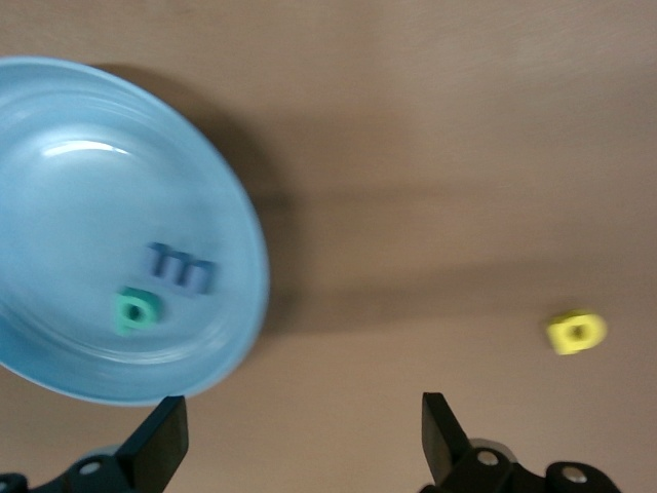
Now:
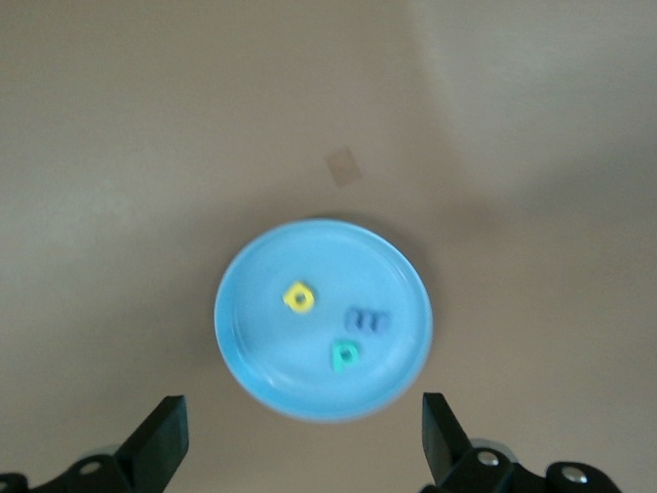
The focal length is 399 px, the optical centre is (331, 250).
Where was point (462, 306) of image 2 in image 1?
[333, 288]
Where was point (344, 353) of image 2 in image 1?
[132, 309]
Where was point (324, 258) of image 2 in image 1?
[113, 144]
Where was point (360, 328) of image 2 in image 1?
[162, 277]
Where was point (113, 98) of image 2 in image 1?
out of view
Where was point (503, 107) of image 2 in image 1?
out of view
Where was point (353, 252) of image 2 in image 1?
[163, 147]
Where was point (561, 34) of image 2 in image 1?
out of view
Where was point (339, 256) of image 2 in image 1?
[138, 147]
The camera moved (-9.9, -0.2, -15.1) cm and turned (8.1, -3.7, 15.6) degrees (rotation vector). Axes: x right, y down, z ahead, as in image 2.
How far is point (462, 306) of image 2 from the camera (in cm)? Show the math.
Match in image 1: (333, 288)
Lens distortion: small
With the camera's turn undone = (333, 288) rotated by (-8.1, 3.7, -15.6) degrees = (377, 340)
Parallax in x = 377 - 462 = -85 px
Pixels from centre = 377 - 331 = 46 px
Depth = (focal length × move right - pixels from centre × move ahead) / parallax = (399 × (-9.9) - 46 × (-15.1)) / (-85) = (-3950.1 - (-694.6)) / (-85) = -3255.5 / (-85) = 38.3 cm
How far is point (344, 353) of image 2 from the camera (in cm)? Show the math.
Match in image 1: (132, 309)
Lens distortion: small
With the camera's turn undone = (132, 309) rotated by (-8.1, 3.7, -15.6) degrees = (187, 414)
Parallax in x = 187 - 344 = -157 px
Pixels from centre = 187 - 331 = -144 px
Depth = (focal length × move right - pixels from centre × move ahead) / parallax = (399 × (-9.9) - (-144) × (-15.1)) / (-157) = (-3950.1 - 2174.4) / (-157) = -6124.5 / (-157) = 39.0 cm
